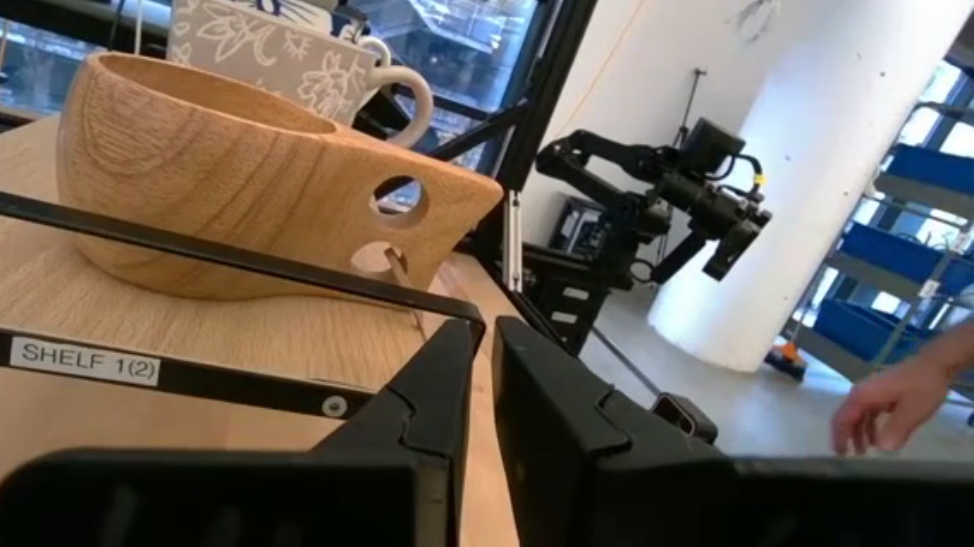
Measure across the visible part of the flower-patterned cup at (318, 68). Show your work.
True size ≈ 13.9 cm
Endpoints: (173, 14), (432, 111)
Size in pixels = √((432 - 173)² + (111 - 14)²) = 277 px
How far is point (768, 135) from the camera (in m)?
2.802
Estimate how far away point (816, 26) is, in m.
2.651
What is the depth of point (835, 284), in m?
3.402
